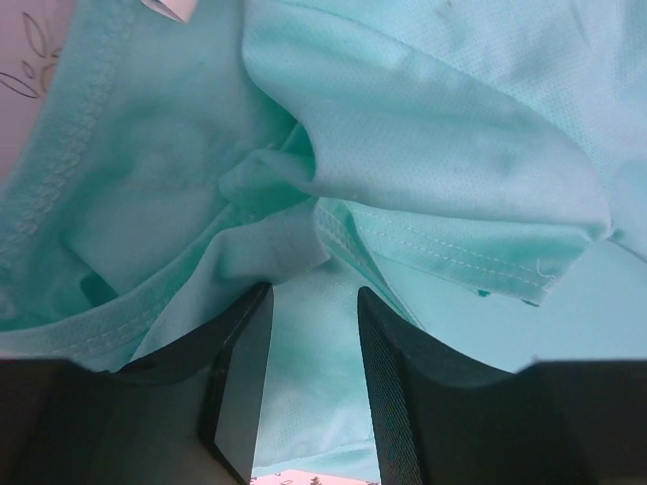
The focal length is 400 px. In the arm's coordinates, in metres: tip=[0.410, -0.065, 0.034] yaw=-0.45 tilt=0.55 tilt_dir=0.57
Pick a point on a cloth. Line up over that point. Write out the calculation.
Cloth: pixel (435, 154)
Going straight down, the gripper lands at: (302, 278)
Offset right in the picture ≈ 0.025 m
Offset up in the picture ≈ 0.056 m
Picture right, in the arm's axes = (cos(yaw), sin(yaw)) = (cos(-0.45), sin(-0.45)) = (0.900, -0.435)
Picture up, in the arm's axes = (-sin(yaw), cos(yaw)) = (0.435, 0.900)
Move = offset right × picture right + offset up × picture up = 0.025 × (0.900, -0.435) + 0.056 × (0.435, 0.900) = (0.047, 0.040) m
Goal = tip + move = (0.410, -0.065) + (0.047, 0.040) = (0.457, -0.025) m
Distance to move = √(0.047² + 0.040²) = 0.062 m
Lined up already (within 0.02 m)? 0.062 ≥ 0.02, so no
